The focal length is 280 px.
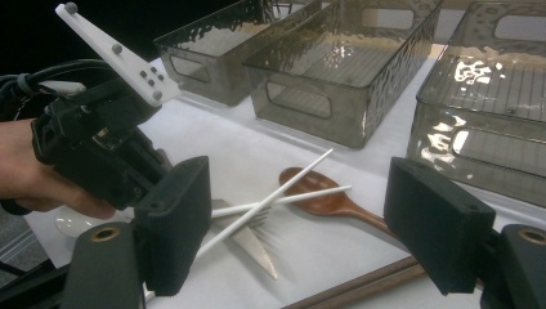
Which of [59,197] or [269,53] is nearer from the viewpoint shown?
[59,197]

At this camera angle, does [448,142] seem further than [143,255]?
Yes

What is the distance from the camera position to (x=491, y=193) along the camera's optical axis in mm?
236

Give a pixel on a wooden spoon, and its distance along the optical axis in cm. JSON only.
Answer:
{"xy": [329, 198], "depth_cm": 24.4}

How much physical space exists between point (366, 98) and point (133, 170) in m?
0.206

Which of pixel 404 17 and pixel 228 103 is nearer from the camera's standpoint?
pixel 228 103

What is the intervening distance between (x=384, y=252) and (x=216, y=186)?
0.561 ft

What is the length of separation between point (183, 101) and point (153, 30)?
340mm

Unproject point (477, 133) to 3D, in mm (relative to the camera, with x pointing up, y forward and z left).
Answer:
(21, 275, -203)

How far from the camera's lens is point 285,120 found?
342mm

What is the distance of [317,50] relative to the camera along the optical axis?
45.2 cm

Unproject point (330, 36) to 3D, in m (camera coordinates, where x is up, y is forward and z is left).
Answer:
(0.200, 0.473, -0.098)

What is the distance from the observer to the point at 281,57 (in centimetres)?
38.2

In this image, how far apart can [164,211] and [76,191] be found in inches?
6.85

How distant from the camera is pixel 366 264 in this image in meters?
0.211

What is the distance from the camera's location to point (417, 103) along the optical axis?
22.5 centimetres

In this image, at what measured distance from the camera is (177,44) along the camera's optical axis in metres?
0.442

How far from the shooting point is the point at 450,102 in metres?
0.337
